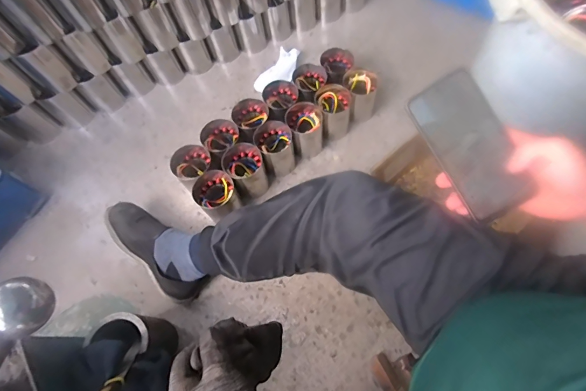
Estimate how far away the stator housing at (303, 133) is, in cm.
97.0
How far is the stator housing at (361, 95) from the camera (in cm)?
101.5
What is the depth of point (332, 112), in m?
0.935
